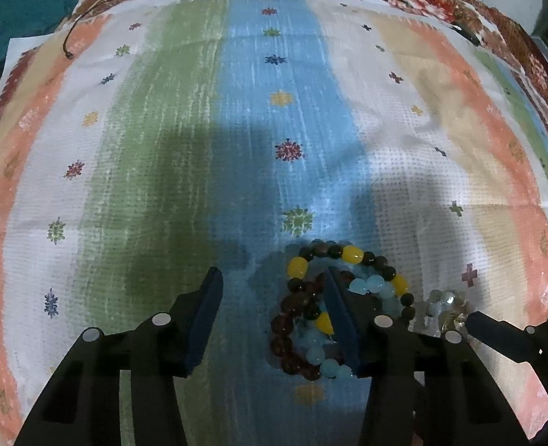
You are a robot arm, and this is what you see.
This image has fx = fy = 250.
**Point [308, 28] or point [205, 140], which one's closer?
[A] point [308, 28] [B] point [205, 140]**
B

**Point [85, 120] or point [152, 266], which one's closer?
[A] point [85, 120] [B] point [152, 266]**
B

**How far is it from point [152, 266] over to point [85, 120]?
[A] 7 in [B] 4 in**
A

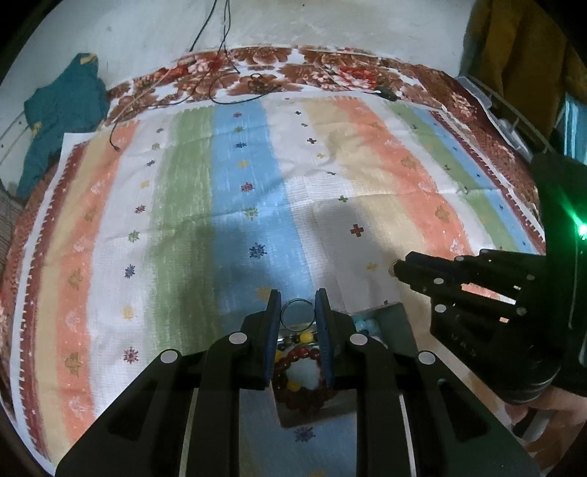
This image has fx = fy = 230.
**Point [352, 254] or point [394, 137], which one's closer?
[A] point [352, 254] [B] point [394, 137]**
A

**Point [244, 246] or point [396, 182], which one's closer?
[A] point [396, 182] [B] point [244, 246]**
B

**How far is it from point [394, 137] over to point [274, 259]?
[A] 9 in [B] 17 in [C] 5 in [D] 30 in**
B

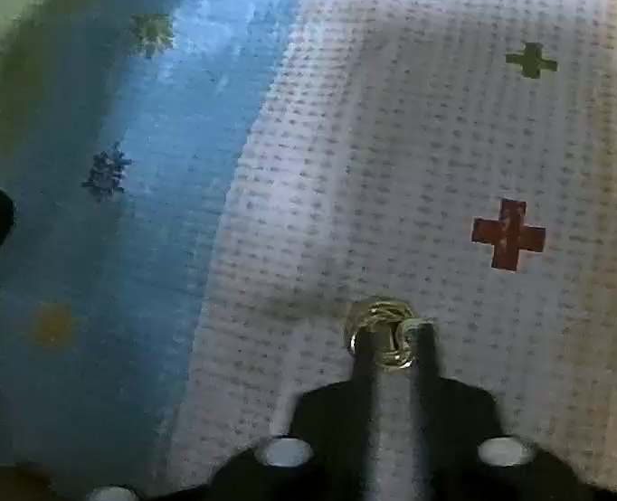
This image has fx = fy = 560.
**Point [142, 100] or point [230, 378], which one's closer?
[A] point [230, 378] [B] point [142, 100]**
A

**Point [235, 60] or point [326, 496], which one's closer?
[A] point [235, 60] [B] point [326, 496]**
B

**How far is it from point [125, 67] over to point [235, 60]? Give it in inches.**
2 in

